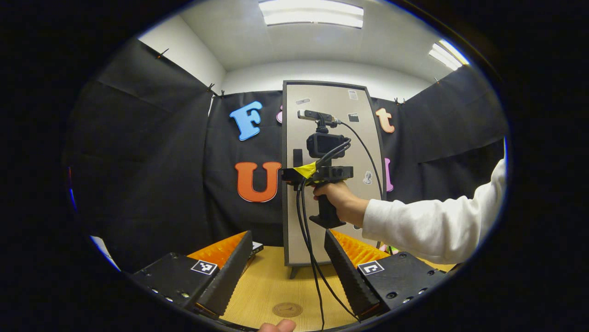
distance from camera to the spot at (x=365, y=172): 0.47 metres
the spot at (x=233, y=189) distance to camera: 0.89 metres
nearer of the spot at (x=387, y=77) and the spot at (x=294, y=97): The spot at (x=294, y=97)
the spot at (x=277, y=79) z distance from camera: 1.52 metres
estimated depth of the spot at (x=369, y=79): 1.40 metres
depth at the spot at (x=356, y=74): 1.42 metres
